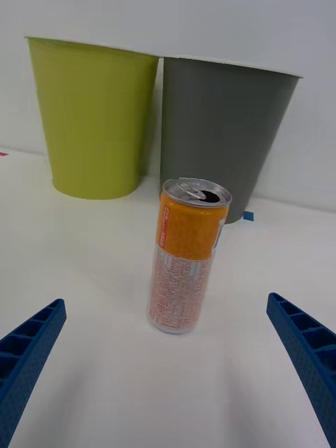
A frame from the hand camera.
Could you tell me how long the can at [190, 222] is in the real world?
=> 137 millimeters
Set the gripper width for the can at [190, 222]: how wide is it?
=> 45 millimeters
how far the can at [190, 222] from the gray bin at [227, 127]
=> 225 millimeters
The can at [190, 222] or the light green bin at [94, 115], farther from camera?
=> the light green bin
